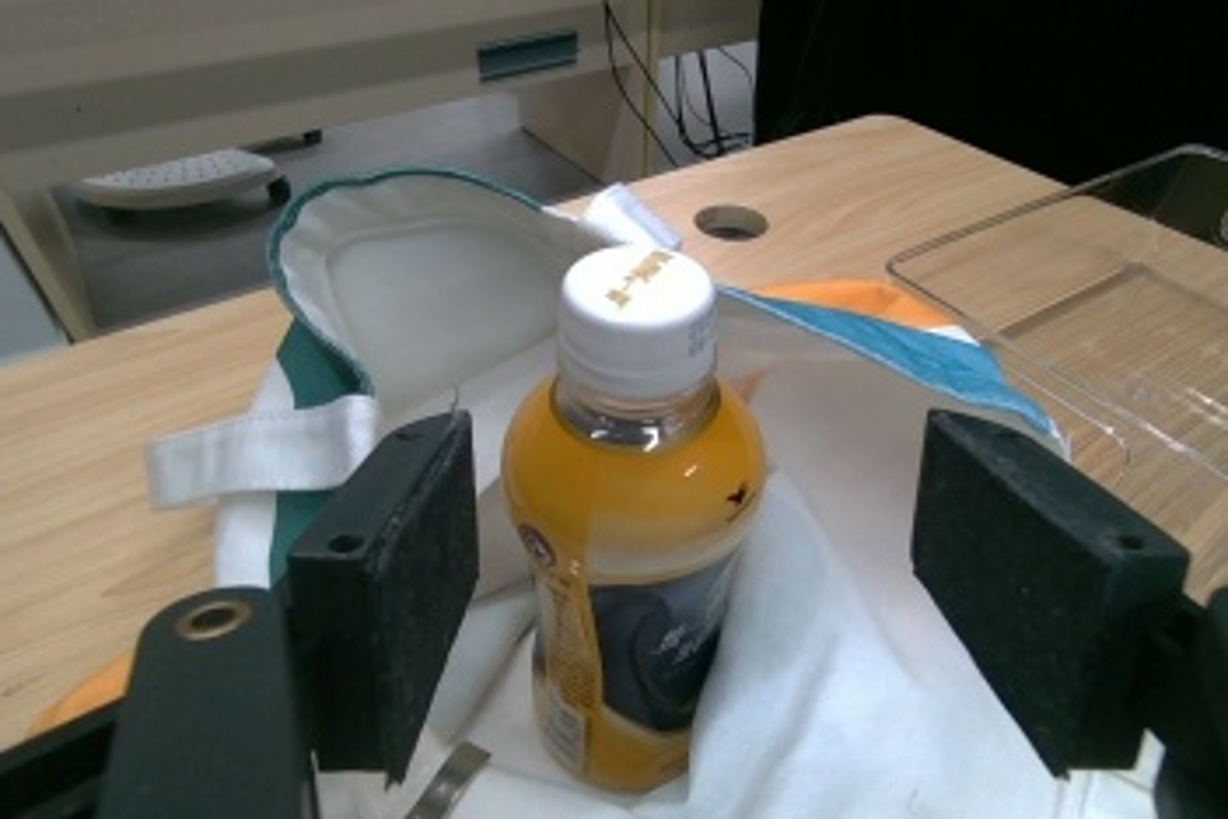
Any idea how wide the bottle is?
It's about 52 mm across.

how far away is the bag from the camera in this shot
Close to 208 mm.

